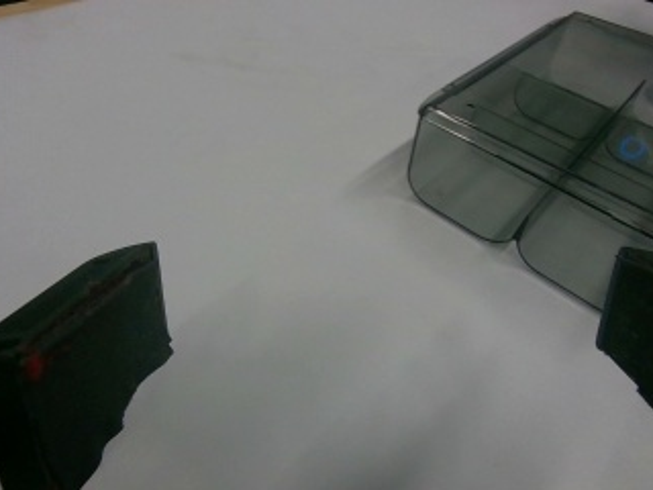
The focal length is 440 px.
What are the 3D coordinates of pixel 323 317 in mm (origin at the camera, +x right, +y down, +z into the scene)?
(-1, 29, 175)

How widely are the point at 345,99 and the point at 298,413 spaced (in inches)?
8.05

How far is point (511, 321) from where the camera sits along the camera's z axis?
0.179m

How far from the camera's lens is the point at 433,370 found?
0.163m

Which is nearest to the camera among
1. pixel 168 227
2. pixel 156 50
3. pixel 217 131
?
pixel 168 227

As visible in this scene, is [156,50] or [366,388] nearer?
[366,388]

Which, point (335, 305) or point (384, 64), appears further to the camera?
point (384, 64)

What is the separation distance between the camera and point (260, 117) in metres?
0.265

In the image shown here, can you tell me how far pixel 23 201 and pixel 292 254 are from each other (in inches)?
5.02

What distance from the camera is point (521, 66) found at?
0.851 feet

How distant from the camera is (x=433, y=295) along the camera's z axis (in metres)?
0.186

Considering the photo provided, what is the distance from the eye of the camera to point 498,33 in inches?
14.81

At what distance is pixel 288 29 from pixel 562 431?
0.327m

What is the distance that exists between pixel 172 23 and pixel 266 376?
30.1 centimetres

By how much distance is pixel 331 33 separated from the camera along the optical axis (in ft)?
1.145

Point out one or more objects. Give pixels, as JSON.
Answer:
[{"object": "blue ring", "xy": [633, 150]}, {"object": "box", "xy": [603, 131]}]

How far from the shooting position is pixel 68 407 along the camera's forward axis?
6.2 centimetres

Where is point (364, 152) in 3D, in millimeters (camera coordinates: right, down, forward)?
(22, -52, 249)
